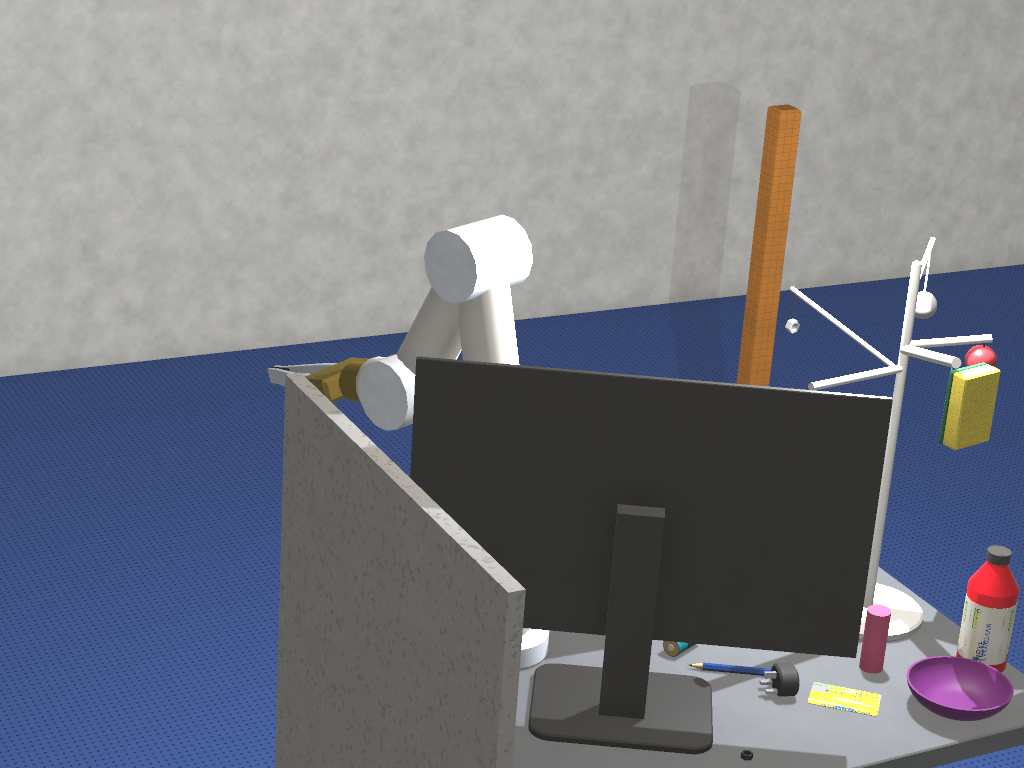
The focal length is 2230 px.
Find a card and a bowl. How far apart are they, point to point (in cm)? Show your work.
Card: pixel (844, 699), depth ~ 276.1 cm
Bowl: pixel (959, 687), depth ~ 279.6 cm
Difference in the image plane ~ 15.0 cm
Depth difference = 279.6 - 276.1 = 3.5 cm
Total distance = sqrt(difference in the image plane**2 + depth difference**2) = sqrt(15.0**2 + 3.5**2) = 15.4 cm
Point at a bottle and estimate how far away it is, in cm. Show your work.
Position in the image: (989, 611)
Edges: (981, 662), (1000, 546)
Span in pixels = sqrt((1000 - 981)**2 + (662 - 546)**2) = 118 px
True span ~ 15.2 cm
Depth = focal length * true span / span in pixels = 2230 * 15.2 / 118 = 287.3 cm
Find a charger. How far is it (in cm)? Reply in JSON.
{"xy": [782, 680], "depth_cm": 274.0}
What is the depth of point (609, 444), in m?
2.564
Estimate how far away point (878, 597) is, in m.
2.988
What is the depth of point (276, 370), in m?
2.982
